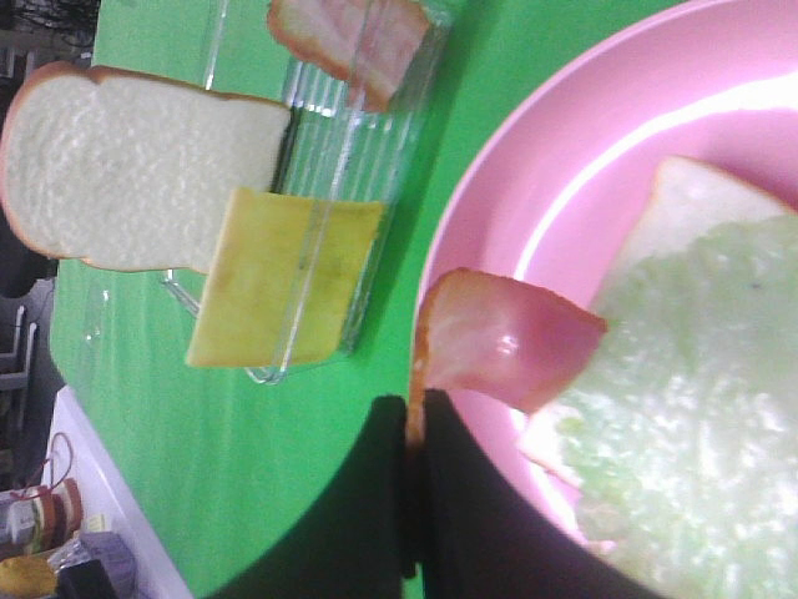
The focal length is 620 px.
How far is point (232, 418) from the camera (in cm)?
38.5
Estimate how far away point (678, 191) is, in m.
0.18
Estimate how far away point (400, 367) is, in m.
0.28
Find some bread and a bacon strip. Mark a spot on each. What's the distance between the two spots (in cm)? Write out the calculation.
Bread: pixel (122, 162), depth ≈ 30.4 cm
Bacon strip: pixel (319, 30), depth ≈ 22.1 cm
Offset in the image plane ≈ 11.0 cm
Depth offset = 30.4 - 22.1 = 8.3 cm
Straight-line distance = √(offset in the image plane² + depth offset²) = √(11.0² + 8.3²) = 13.8 cm
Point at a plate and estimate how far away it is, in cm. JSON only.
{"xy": [696, 81], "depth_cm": 18.9}
